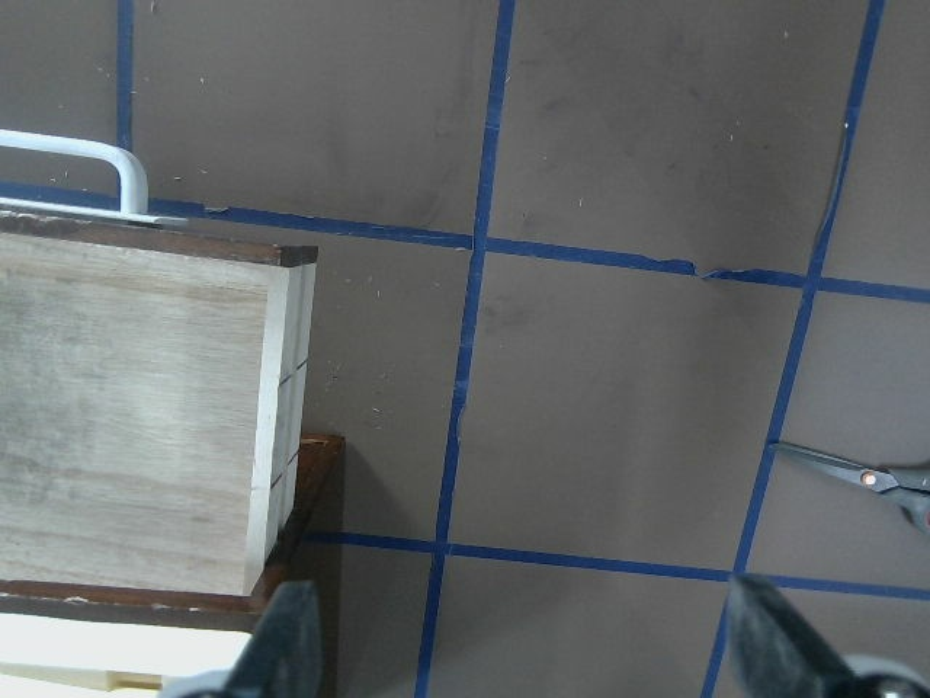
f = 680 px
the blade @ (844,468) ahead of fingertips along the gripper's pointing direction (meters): 0.35
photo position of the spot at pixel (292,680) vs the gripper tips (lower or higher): lower
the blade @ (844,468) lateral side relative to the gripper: right
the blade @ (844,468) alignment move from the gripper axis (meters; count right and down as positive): (0.27, 0.07)
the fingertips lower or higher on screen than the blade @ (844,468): lower
